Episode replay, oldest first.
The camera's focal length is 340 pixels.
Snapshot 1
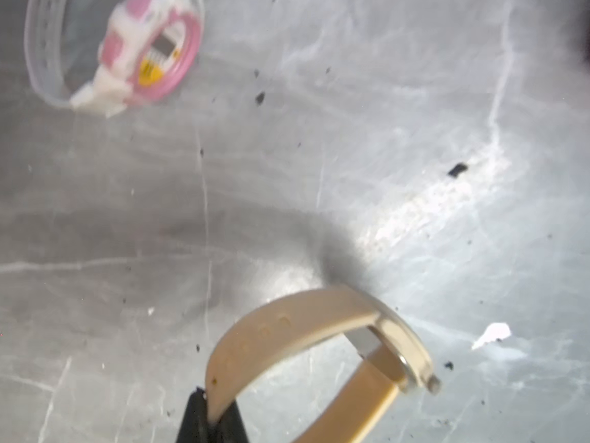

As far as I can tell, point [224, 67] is eleven centimetres from the camera.
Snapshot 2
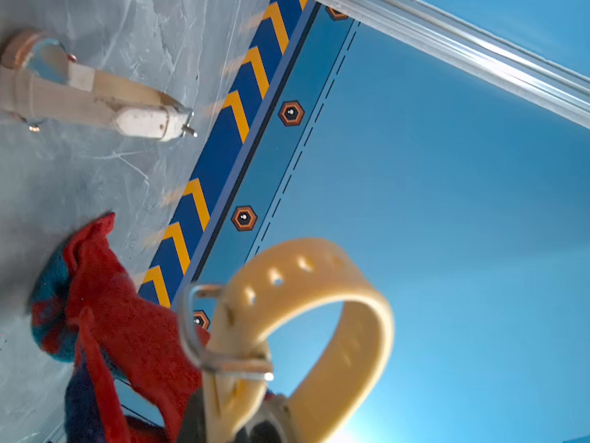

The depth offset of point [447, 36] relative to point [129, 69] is forty-nine centimetres.
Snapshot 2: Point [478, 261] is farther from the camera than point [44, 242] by fifty-three centimetres.
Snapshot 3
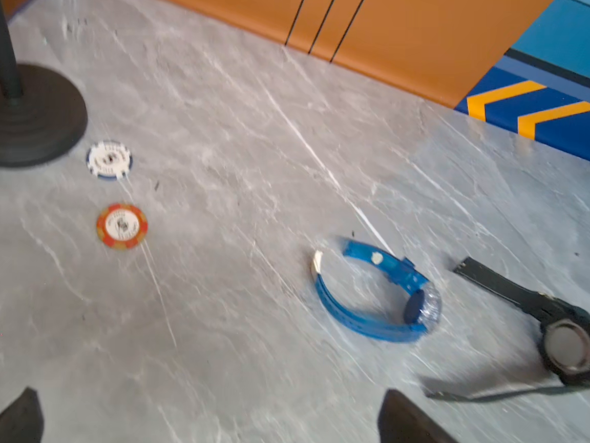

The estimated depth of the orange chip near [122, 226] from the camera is twenty-five centimetres.
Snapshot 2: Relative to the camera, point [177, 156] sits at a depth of thirty-seven centimetres.
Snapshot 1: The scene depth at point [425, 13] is eleven centimetres.
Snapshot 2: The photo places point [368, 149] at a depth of sixty-six centimetres.
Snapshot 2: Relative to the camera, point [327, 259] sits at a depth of seven centimetres.
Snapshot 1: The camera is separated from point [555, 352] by fifteen centimetres.
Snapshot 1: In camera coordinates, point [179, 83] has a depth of eleven centimetres.
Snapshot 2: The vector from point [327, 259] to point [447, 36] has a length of seventy-one centimetres.
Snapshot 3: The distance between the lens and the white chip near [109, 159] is twenty-eight centimetres.
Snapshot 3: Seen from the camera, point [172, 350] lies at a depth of twenty-three centimetres.
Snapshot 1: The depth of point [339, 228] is thirteen centimetres.
